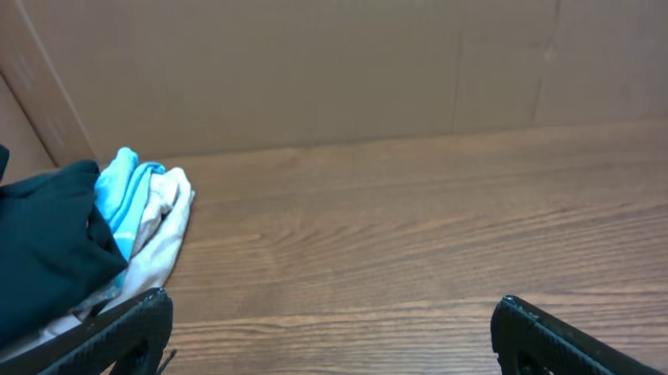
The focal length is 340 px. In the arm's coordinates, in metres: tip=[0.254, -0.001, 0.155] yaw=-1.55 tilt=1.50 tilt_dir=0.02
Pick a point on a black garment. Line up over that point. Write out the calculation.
Black garment: at (61, 258)
Going straight down, the gripper lands: below the picture
Error right in the picture ≈ -0.200 m
Error up in the picture ≈ 0.116 m
Picture right, in the arm's axes = (cos(yaw), sin(yaw)) = (cos(-1.55), sin(-1.55)) = (0.021, -1.000)
Picture up, in the arm's axes = (-sin(yaw), cos(yaw)) = (1.000, 0.021)
Move = error right × picture right + error up × picture up = -0.200 × (0.021, -1.000) + 0.116 × (1.000, 0.021) = (0.112, 0.202) m
New position = tip + move = (0.254, -0.001) + (0.112, 0.202) = (0.366, 0.201) m
Distance to move = √(0.112² + 0.202²) = 0.231 m
Lined up before the move (within 0.02 m)? 0.231 ≥ 0.02, so no
